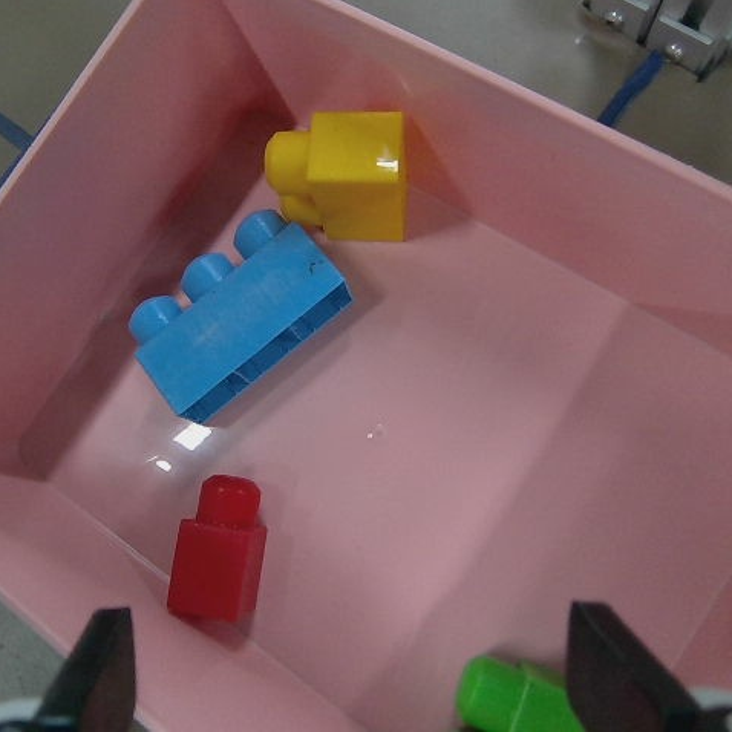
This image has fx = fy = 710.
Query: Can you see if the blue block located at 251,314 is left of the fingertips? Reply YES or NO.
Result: YES
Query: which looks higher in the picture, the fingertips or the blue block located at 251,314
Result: The blue block located at 251,314 is higher in the picture.
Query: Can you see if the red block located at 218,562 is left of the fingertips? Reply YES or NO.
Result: YES
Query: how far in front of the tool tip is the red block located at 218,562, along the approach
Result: I'd say 13.7 centimeters.
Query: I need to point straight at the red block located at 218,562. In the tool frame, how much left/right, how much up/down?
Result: Go 4.4 centimeters left and 4.2 centimeters down.
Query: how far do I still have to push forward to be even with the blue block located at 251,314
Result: Still 16.3 centimeters.
